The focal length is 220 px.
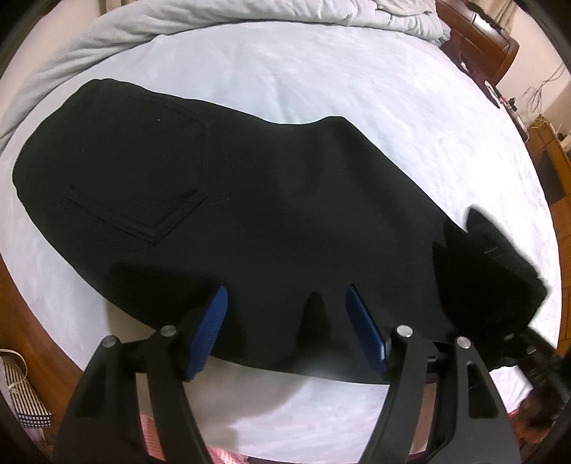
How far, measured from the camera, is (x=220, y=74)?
9.74 inches

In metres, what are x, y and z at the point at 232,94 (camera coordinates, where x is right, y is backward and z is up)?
(-0.069, -0.237, 0.183)

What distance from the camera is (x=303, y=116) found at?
24.5 cm

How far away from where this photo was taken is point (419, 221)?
180 millimetres

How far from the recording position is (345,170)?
18.4cm

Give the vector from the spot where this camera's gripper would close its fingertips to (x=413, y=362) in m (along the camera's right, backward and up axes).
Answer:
(0.045, 0.073, -0.010)

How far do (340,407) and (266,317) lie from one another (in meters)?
0.125

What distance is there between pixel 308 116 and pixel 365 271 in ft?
0.657

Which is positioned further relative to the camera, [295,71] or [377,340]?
[295,71]

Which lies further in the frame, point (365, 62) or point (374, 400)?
point (365, 62)

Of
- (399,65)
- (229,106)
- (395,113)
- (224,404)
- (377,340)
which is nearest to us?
(377,340)

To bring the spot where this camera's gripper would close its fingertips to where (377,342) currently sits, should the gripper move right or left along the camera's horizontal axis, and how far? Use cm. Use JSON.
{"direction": "right", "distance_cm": 3.6}

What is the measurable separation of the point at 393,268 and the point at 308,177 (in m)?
0.102

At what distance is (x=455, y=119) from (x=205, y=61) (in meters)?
0.558

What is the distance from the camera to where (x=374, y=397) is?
15.8 centimetres

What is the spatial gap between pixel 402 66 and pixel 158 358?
0.704 meters

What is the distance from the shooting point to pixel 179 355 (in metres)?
0.063

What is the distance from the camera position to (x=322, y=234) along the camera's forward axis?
159 millimetres

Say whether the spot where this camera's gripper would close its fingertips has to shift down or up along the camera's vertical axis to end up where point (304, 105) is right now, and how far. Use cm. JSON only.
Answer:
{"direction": "up", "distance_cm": 20.6}

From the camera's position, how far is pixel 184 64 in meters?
0.245

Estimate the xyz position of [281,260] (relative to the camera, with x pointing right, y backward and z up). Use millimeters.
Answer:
(-3, -148, -17)

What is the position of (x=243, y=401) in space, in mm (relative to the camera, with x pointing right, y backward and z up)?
(-35, -142, -140)

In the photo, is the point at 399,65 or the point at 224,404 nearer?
the point at 224,404

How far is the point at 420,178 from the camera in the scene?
0.832 ft

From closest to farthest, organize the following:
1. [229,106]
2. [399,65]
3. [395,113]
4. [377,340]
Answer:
[377,340], [229,106], [395,113], [399,65]

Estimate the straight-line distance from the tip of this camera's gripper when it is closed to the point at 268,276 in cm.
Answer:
1.8

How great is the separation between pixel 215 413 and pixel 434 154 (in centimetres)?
44.4
